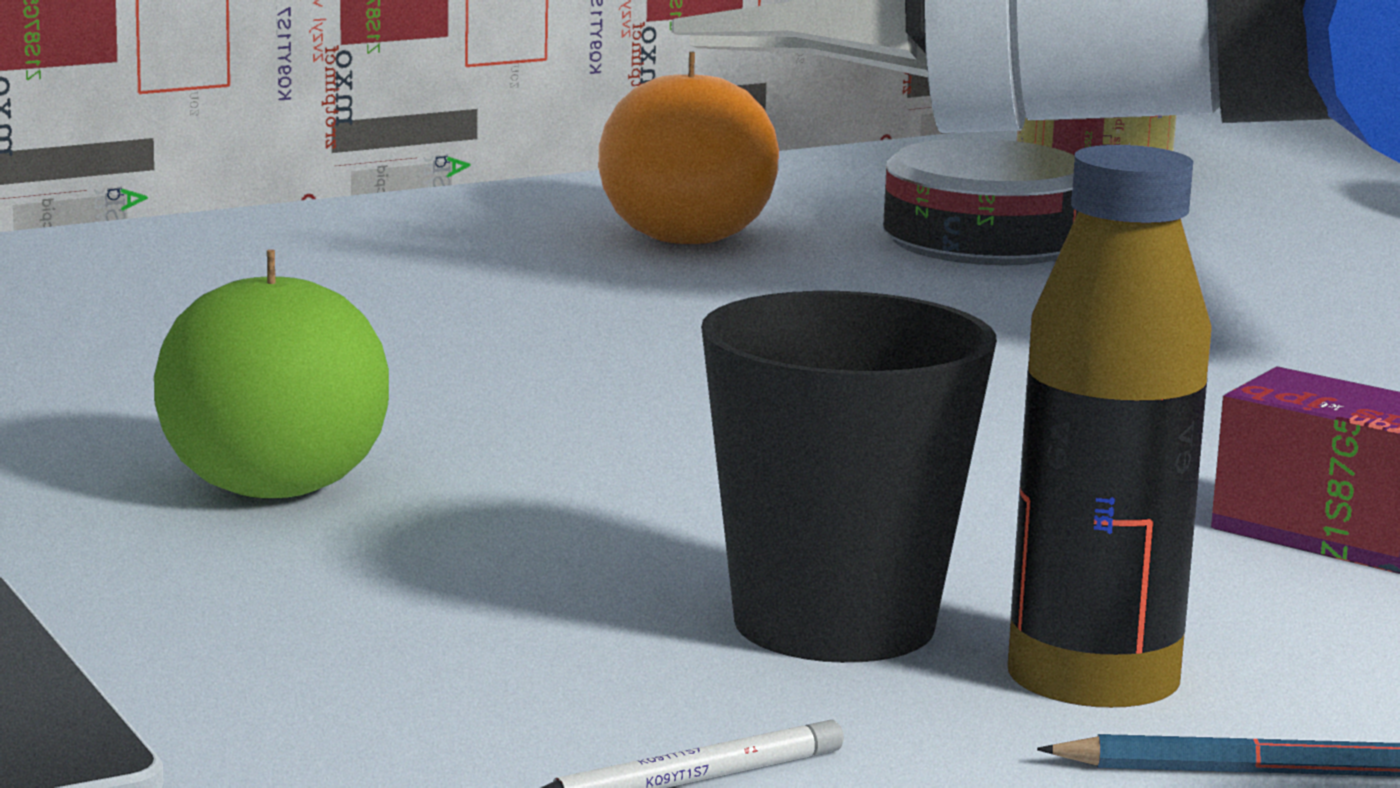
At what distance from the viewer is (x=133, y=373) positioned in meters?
1.025

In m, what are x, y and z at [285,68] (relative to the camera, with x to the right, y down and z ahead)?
(-0.211, -0.166, 1.510)

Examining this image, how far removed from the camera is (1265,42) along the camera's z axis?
3.264 feet

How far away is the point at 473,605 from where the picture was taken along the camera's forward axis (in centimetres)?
82.9

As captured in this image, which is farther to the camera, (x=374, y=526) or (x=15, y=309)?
(x=15, y=309)

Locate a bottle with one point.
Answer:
[1112, 441]

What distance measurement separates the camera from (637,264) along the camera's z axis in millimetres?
1184

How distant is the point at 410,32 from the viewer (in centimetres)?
154.1

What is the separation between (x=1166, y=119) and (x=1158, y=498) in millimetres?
627

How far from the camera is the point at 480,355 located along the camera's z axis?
1058 mm

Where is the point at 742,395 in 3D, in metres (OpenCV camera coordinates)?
(0.011, 0.000, 0.778)

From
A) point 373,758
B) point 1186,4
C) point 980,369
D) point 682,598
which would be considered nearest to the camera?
point 373,758

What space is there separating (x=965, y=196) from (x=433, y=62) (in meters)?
0.449

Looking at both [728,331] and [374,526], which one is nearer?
[728,331]

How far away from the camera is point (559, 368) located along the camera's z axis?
41.19 inches

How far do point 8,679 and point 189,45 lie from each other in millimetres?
775

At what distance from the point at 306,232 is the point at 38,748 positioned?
52.7 centimetres

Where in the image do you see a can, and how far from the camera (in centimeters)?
(980,201), 118.9 centimeters

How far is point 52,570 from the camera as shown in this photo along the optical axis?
0.845 metres
